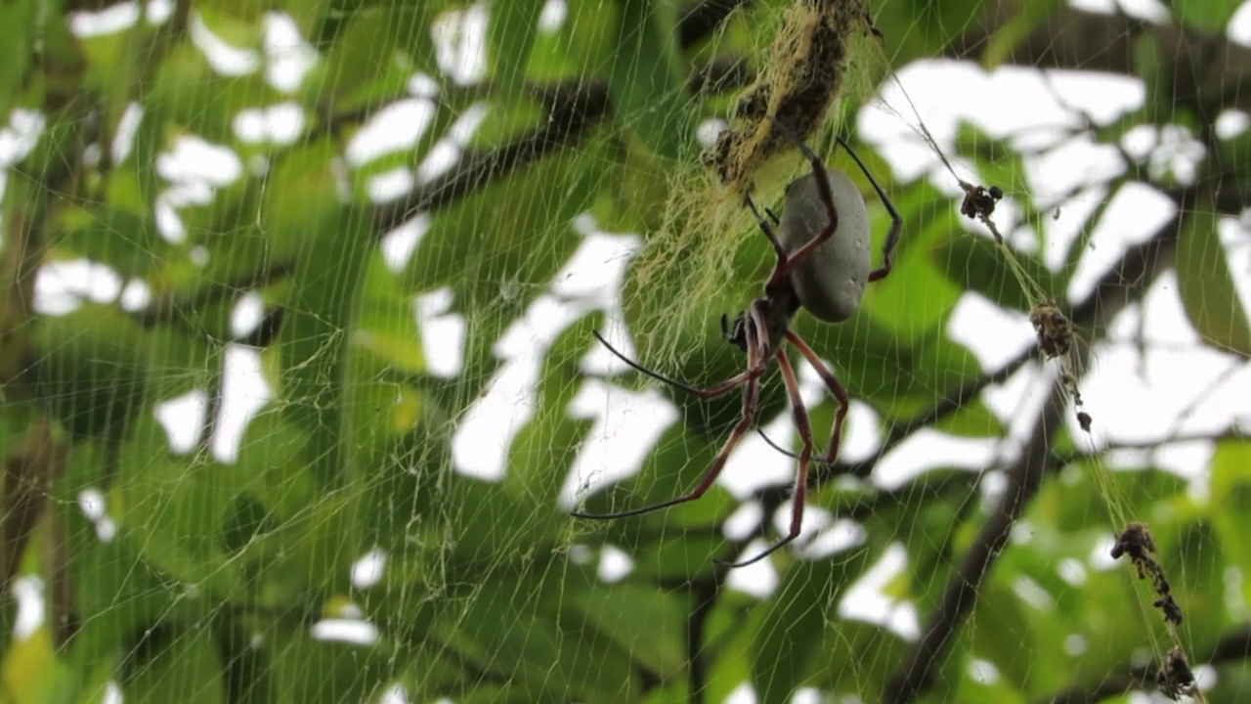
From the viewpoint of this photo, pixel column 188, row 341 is 0.808 m away.
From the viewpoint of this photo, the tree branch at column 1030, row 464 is 0.812 m away.
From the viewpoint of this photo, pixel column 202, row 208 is 0.837 m away.
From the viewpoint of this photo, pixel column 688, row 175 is 0.737 m away.
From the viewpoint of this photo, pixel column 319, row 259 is 0.748 m away.
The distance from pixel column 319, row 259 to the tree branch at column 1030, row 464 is 0.311 m.
